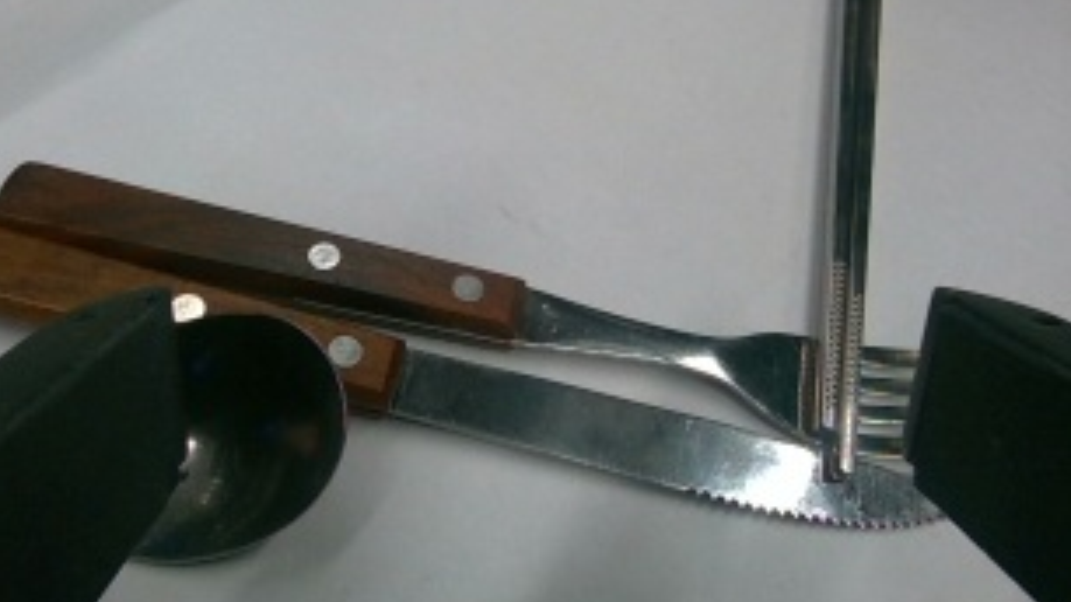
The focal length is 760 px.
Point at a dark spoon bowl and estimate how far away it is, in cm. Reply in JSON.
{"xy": [246, 439], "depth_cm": 11.5}
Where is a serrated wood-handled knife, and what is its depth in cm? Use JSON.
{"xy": [642, 446], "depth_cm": 13.1}
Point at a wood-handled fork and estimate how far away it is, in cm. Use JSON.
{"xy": [432, 288], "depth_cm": 13.8}
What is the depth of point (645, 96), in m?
0.191
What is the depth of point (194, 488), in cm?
11.2
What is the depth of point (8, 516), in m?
0.060
